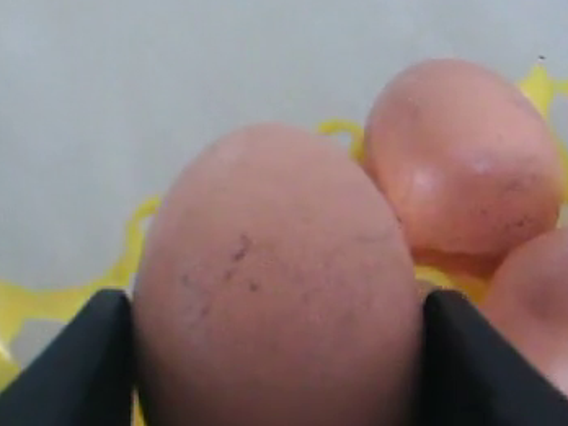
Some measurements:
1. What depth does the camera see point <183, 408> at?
I'd estimate 0.10m.
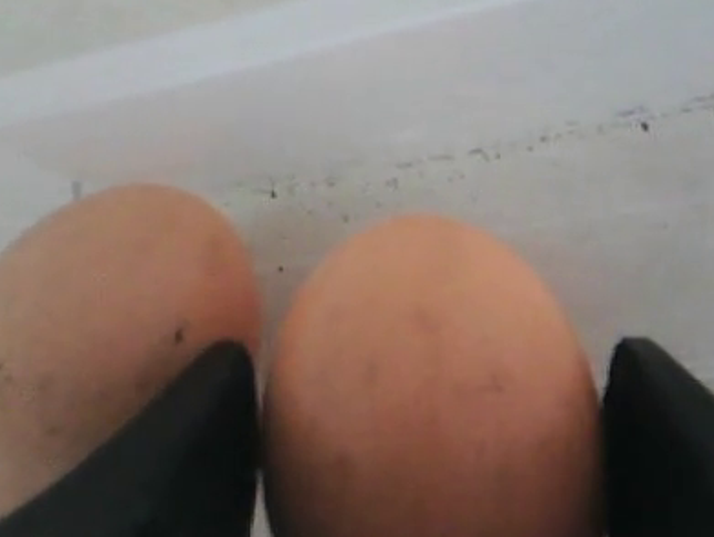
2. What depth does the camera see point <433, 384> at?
I'd estimate 0.10m.
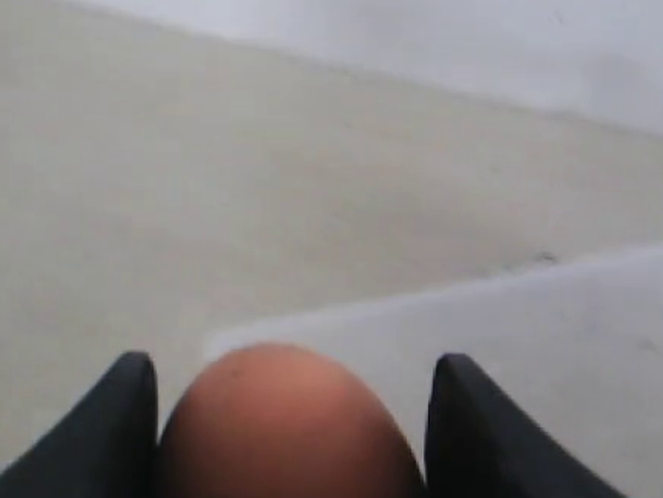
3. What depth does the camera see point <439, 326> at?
I'd estimate 0.40m.
